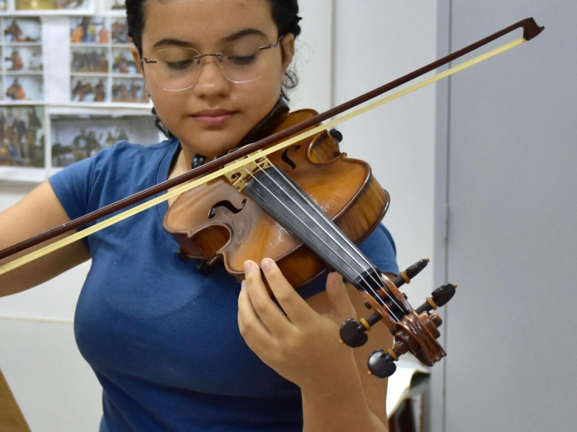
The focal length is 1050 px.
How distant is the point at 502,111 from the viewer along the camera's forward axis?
1.95 m

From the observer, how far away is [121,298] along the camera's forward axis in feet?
3.84

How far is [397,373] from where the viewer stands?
7.17 feet

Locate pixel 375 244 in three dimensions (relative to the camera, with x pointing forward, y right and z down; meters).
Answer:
(1.17, 0.09, 0.03)

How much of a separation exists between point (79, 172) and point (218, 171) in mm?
247

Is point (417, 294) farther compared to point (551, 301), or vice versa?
point (417, 294)

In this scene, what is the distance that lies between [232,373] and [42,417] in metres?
1.64

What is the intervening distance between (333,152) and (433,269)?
94 centimetres

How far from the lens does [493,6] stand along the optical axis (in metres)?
1.92

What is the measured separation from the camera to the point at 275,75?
3.81ft

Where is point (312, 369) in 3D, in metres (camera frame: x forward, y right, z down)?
(0.96, 0.02, 0.14)

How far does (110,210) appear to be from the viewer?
1112 mm

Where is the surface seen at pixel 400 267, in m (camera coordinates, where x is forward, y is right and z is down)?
(2.46, 0.25, 0.12)

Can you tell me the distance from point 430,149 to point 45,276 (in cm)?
117

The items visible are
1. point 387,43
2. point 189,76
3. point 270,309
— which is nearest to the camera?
point 270,309

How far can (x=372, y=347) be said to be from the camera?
1.13m

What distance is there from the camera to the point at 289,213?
116 centimetres

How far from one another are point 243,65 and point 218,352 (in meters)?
0.31

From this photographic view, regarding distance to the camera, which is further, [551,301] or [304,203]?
[551,301]

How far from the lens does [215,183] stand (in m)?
1.22

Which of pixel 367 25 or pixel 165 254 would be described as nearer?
pixel 165 254

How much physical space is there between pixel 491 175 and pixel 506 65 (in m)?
0.20

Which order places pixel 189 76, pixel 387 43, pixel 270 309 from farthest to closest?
pixel 387 43 → pixel 189 76 → pixel 270 309
